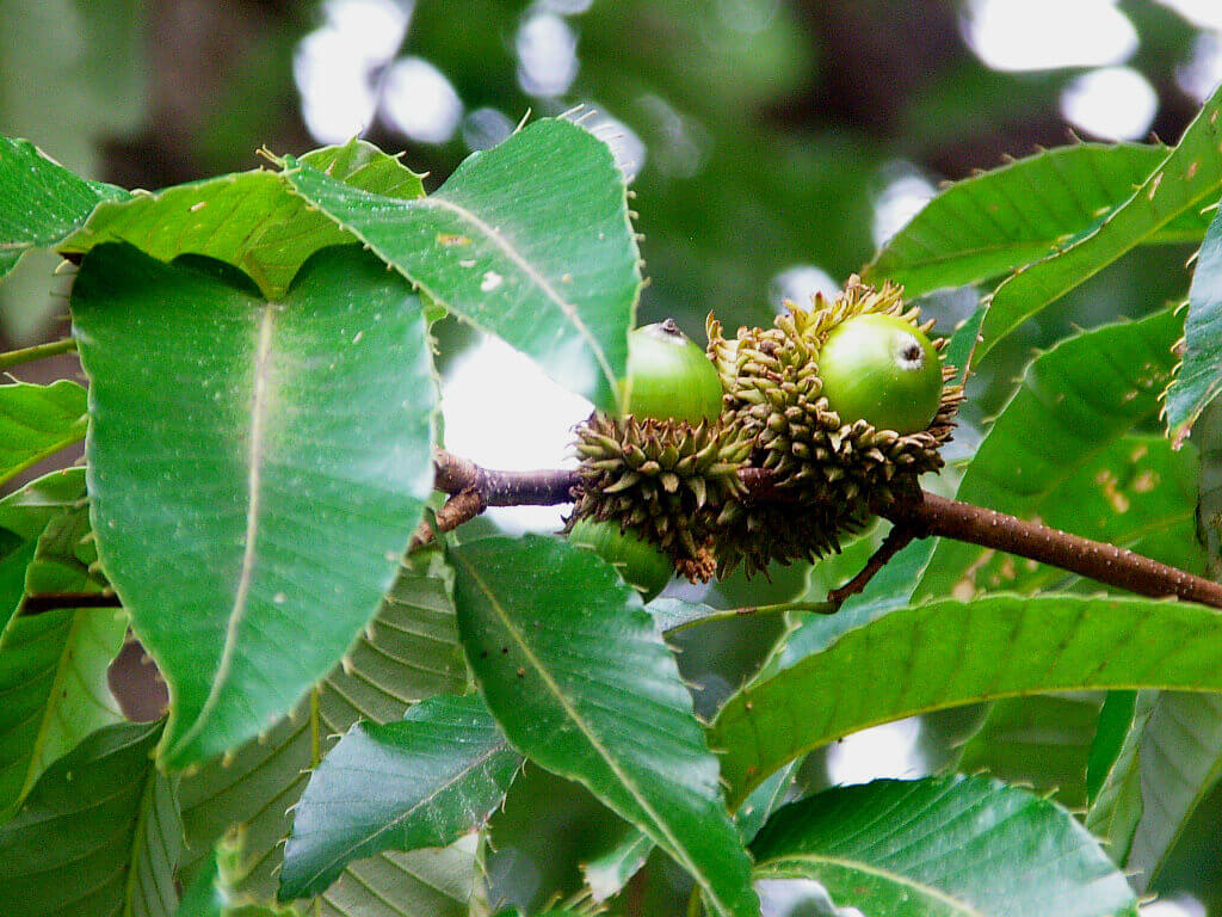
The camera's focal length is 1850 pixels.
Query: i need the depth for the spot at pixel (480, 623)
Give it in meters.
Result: 0.301 m from the camera.
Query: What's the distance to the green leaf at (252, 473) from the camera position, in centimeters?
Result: I'd say 25.9 cm.
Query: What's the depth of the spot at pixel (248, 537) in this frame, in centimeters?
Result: It's roughly 25.2 cm from the lens.
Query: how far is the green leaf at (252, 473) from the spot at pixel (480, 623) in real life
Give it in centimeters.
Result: Straight line: 5.6 cm.
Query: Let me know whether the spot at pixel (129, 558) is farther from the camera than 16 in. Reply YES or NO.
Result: NO
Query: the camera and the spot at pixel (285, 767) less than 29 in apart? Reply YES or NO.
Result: YES
